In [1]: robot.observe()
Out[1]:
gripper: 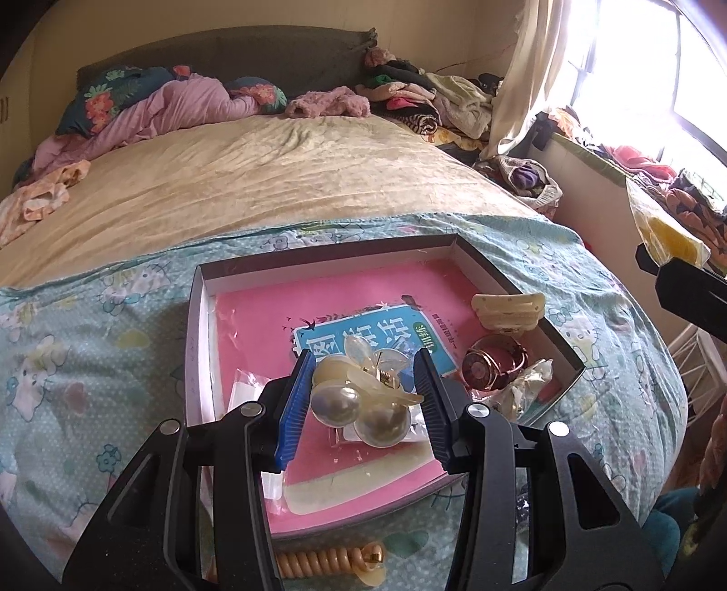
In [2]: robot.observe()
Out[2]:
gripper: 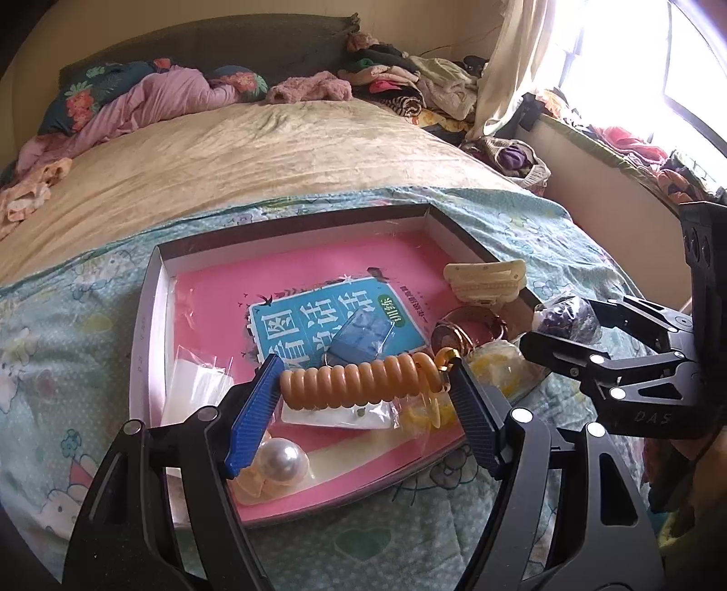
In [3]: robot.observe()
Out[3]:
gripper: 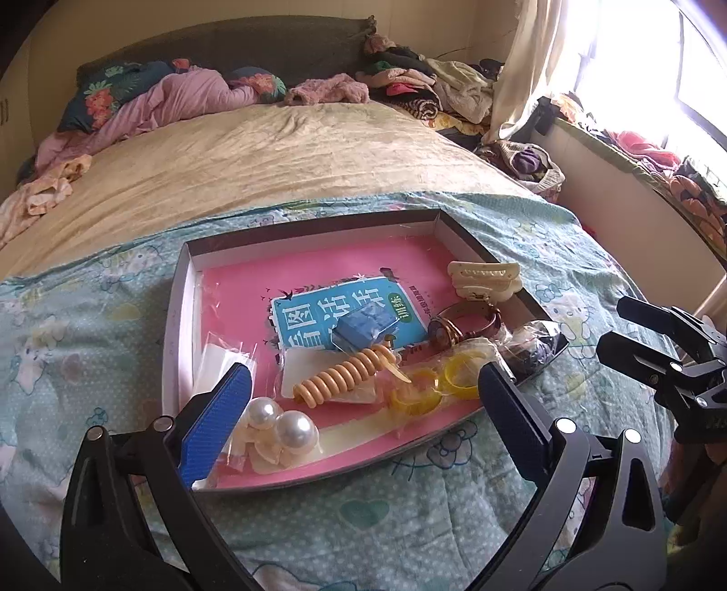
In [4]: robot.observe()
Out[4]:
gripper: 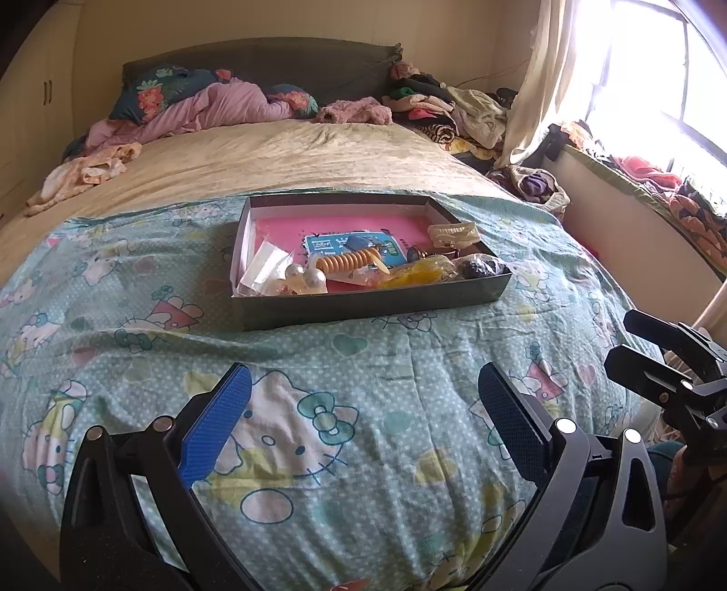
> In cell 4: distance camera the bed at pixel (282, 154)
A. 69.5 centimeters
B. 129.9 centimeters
A.
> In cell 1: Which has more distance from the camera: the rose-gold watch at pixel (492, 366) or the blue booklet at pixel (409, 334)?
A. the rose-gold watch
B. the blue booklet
B.
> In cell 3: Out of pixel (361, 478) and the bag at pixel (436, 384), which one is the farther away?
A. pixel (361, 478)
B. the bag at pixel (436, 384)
B.
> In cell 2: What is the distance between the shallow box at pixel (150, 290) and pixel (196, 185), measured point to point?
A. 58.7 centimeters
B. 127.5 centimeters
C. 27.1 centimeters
C.
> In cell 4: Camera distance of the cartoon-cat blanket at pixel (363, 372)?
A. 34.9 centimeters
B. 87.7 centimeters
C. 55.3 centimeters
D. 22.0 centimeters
D.
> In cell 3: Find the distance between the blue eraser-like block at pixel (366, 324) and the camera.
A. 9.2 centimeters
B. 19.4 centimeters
B.
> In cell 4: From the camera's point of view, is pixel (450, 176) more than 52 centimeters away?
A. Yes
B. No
A.
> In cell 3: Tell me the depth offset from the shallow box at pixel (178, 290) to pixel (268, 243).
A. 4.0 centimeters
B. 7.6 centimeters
B.
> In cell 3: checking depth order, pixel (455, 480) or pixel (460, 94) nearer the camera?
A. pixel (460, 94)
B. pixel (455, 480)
B.
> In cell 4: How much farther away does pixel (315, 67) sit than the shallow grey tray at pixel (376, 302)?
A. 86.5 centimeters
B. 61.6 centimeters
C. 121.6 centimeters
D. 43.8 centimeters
C.
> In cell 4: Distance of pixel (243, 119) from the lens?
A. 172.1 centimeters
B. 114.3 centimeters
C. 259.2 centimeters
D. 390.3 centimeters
B.
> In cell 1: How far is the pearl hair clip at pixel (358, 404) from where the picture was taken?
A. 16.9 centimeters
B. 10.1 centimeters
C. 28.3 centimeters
B.
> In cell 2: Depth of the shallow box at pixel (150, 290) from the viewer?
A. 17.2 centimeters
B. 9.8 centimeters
A.
